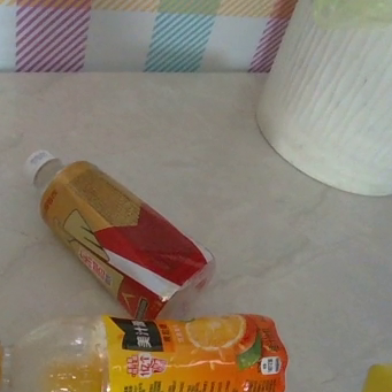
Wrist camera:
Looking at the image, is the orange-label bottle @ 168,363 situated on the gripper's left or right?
Right

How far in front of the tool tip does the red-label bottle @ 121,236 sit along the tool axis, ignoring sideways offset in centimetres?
22.4 cm

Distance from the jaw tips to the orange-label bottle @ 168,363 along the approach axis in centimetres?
14.3 cm

